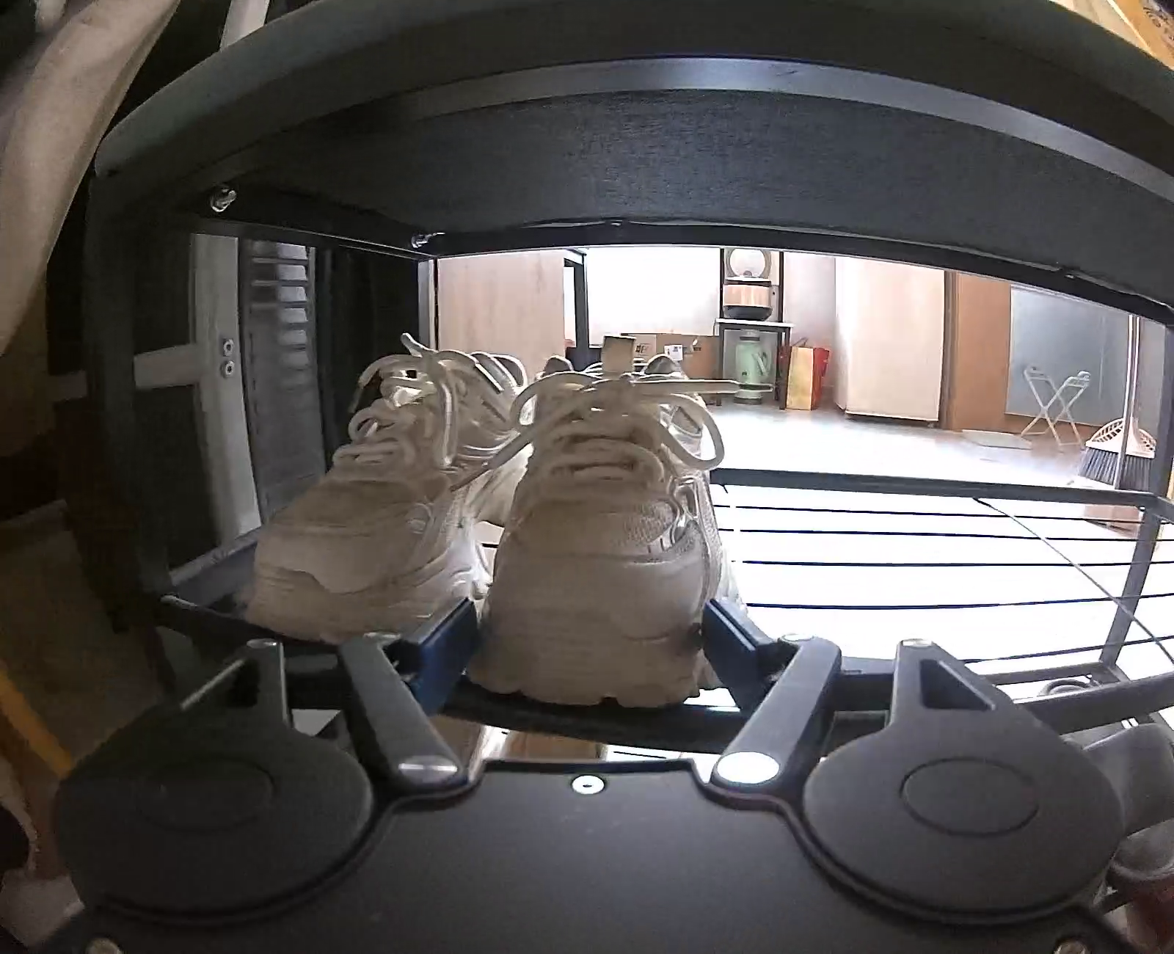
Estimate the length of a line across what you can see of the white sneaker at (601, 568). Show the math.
Real size ≈ 9.1 cm
Edge pixels: (587, 703), (622, 375)
Apparent size = √((622 - 587)² + (703 - 375)²) = 330 px
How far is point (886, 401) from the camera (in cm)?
219.0
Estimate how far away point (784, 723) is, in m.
0.066
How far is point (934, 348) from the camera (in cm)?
205.0
